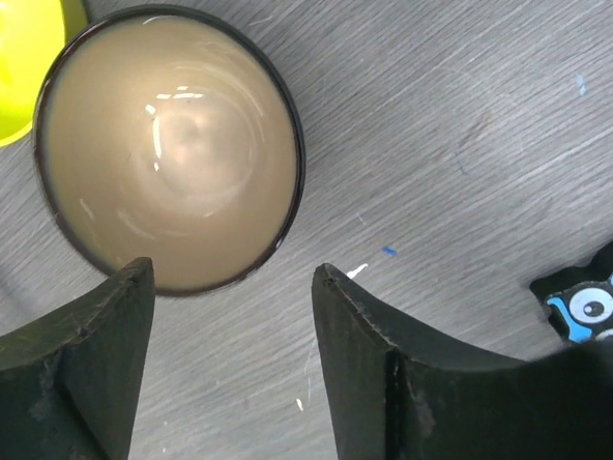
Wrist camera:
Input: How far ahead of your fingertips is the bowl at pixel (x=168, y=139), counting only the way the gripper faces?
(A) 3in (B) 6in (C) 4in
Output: C
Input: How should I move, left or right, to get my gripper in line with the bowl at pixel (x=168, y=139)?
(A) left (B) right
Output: A
